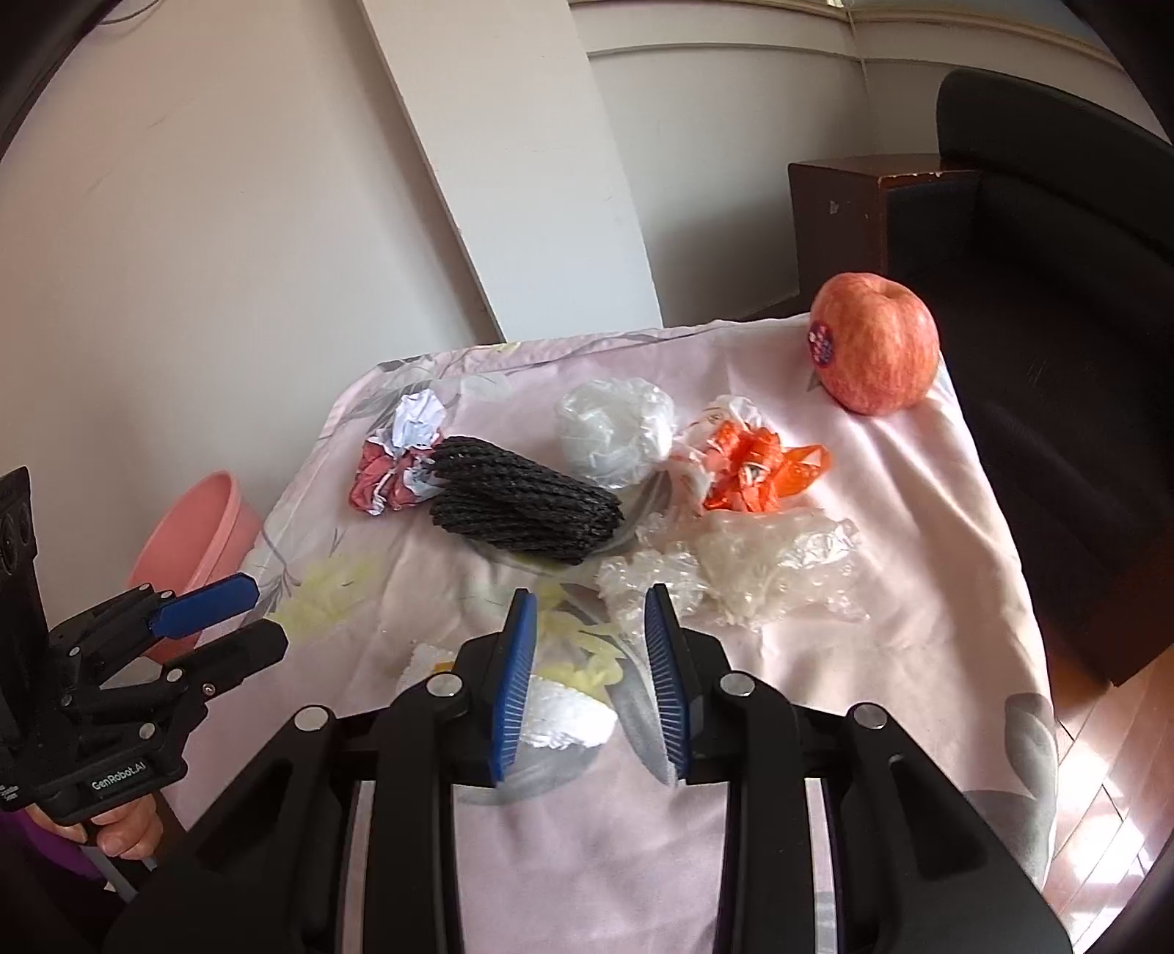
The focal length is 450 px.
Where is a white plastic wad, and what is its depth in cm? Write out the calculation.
Location: (617, 434)
Endpoints: (558, 436), (674, 433)
Size in the image = sqrt((674 - 558)^2 + (436 - 433)^2) = 116 px
Physical size: about 5.5 cm
Distance from the camera = focal length * physical size / size in the image = 450 * 5.5 / 116 = 21.3 cm
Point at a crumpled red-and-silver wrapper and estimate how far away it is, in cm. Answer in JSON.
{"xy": [400, 470], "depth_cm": 26.5}
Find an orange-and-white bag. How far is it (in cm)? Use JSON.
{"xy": [756, 463], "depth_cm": 17.6}
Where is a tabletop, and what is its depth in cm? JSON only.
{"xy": [918, 514], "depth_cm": 16.9}
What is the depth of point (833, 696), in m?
0.135
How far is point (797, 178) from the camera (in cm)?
53.0
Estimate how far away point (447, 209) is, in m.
0.526
